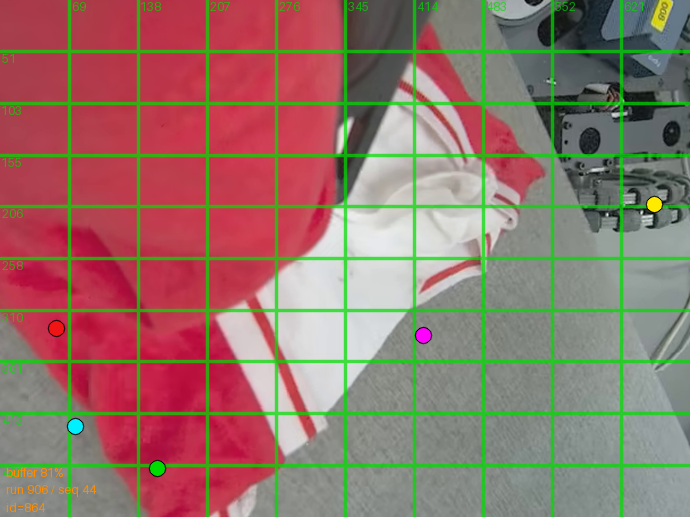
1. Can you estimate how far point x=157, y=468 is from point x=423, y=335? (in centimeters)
About 11.4 centimeters
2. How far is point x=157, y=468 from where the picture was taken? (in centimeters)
About 16.2 centimeters
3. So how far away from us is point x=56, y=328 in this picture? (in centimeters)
About 15.3 centimeters
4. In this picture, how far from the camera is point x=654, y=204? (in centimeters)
About 52.7 centimeters
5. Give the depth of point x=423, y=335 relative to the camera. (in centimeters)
About 23.0 centimeters
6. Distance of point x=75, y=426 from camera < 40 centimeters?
Yep
